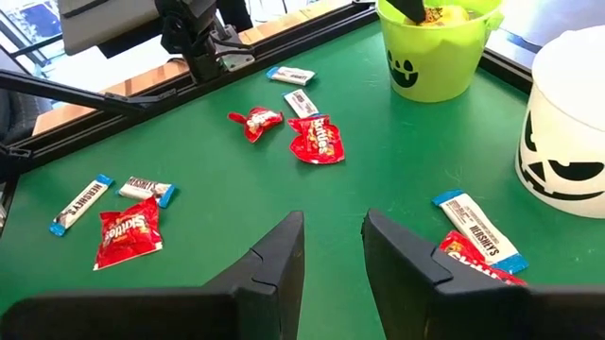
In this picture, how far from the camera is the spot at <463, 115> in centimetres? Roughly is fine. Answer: ~39 centimeters
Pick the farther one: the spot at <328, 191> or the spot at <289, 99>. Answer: the spot at <289, 99>
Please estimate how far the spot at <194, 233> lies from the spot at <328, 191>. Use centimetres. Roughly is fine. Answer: ~17 centimeters
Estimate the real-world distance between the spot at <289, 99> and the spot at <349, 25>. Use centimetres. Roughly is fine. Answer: ~23 centimeters
